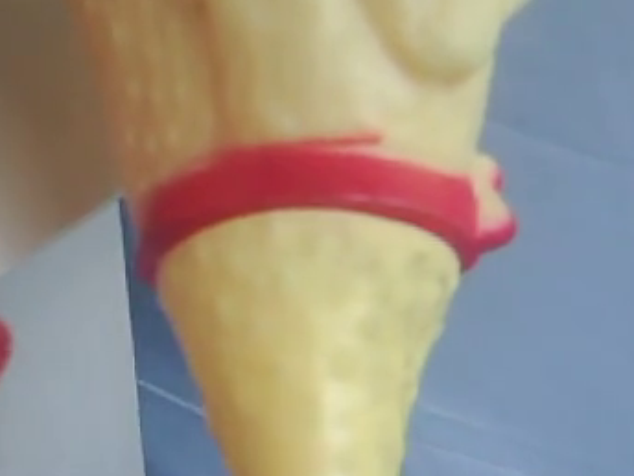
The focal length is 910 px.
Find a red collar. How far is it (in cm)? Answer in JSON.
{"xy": [312, 174], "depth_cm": 9.9}
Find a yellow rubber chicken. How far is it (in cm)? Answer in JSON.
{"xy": [295, 109], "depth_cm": 9.9}
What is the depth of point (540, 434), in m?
0.57
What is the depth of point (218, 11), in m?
0.10
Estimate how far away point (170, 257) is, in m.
0.11
